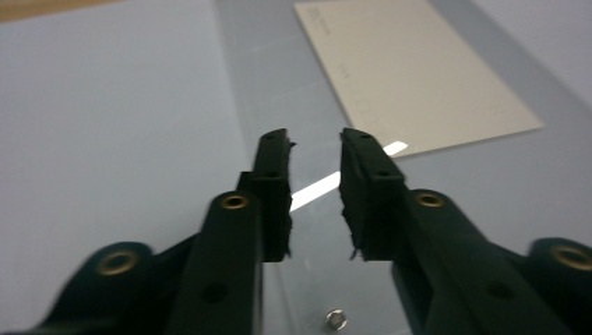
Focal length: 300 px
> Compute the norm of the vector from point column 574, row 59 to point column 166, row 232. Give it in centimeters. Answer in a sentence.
Going straight from point column 574, row 59 to point column 166, row 232 covers 35.3 centimeters.
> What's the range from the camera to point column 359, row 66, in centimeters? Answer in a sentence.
The z-distance from the camera to point column 359, row 66 is 23.9 centimeters.
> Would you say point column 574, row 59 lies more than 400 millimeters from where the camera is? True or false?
False.
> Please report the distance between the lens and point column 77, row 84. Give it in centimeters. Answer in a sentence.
Point column 77, row 84 has a depth from the camera of 20.9 centimeters.
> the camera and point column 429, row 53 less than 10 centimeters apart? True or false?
False.
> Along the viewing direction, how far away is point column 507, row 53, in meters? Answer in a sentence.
The camera is separated from point column 507, row 53 by 0.263 meters.
